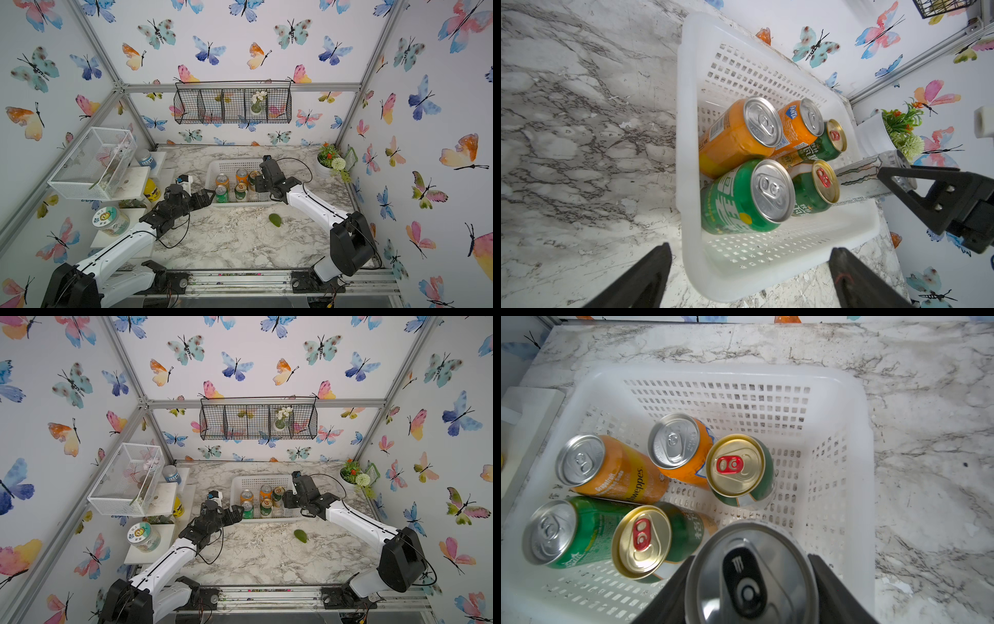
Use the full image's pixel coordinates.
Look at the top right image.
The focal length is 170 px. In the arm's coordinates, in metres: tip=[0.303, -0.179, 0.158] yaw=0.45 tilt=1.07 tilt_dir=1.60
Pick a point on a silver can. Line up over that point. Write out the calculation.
Silver can: at (874, 170)
Spot straight below the gripper: (675, 251)
Offset right in the picture ≈ 0.191 m
Offset up in the picture ≈ 0.088 m
Picture right, in the arm's axes = (cos(yaw), sin(yaw)) = (cos(0.45), sin(0.45)) = (0.900, 0.435)
Picture up, in the arm's axes = (-sin(yaw), cos(yaw)) = (-0.435, 0.900)
Move = offset right × picture right + offset up × picture up = 0.191 × (0.900, 0.435) + 0.088 × (-0.435, 0.900) = (0.134, 0.162) m
Goal = tip + move = (0.303, -0.179) + (0.134, 0.162) = (0.437, -0.017) m
Length of the move = √(0.134² + 0.162²) = 0.210 m
Lined up before moving (within 0.02 m)? 0.210 ≥ 0.02, so no
